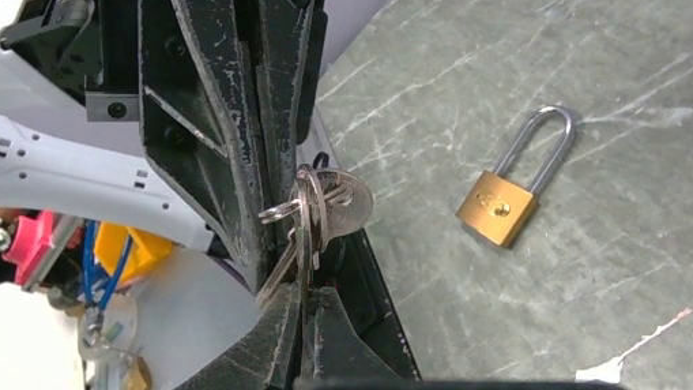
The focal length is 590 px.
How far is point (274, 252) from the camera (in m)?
0.15
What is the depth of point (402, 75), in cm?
63.6
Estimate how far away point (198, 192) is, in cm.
18.5
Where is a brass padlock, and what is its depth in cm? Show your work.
Position in the image: (498, 206)
Edge pixels: (479, 233), (566, 108)
Size in the image = √((566 - 479)² + (233 - 108)²) = 152 px
True size ≈ 11.9 cm
Depth = focal length × true size / size in the image = 590 × 11.9 / 152 = 46.2 cm
